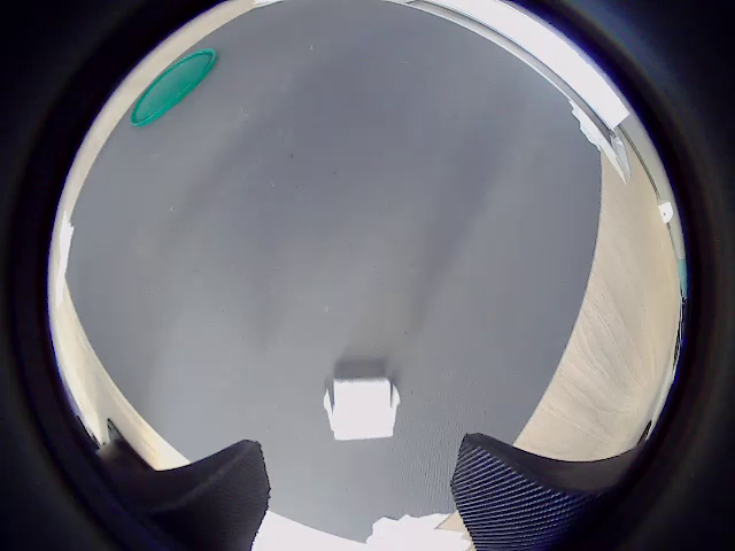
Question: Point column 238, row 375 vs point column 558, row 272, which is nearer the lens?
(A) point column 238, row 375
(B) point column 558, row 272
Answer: (A)

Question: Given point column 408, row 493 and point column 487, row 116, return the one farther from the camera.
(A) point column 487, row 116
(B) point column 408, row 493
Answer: (A)

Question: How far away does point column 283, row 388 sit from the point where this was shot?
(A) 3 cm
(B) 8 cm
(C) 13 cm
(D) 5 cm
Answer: (C)

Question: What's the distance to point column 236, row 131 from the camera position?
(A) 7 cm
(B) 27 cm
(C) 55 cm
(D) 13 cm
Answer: (D)

